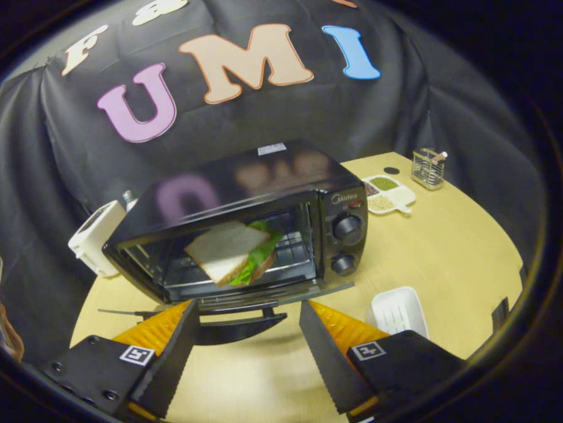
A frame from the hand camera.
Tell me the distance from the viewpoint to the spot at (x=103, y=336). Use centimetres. 20.7
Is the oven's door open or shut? It's open.
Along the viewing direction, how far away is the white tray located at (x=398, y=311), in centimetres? 22.3
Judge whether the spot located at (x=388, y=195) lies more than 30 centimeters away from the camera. yes
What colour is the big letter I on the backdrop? The letter I is blue.
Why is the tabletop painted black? It isn't; it's a pale wood colour.
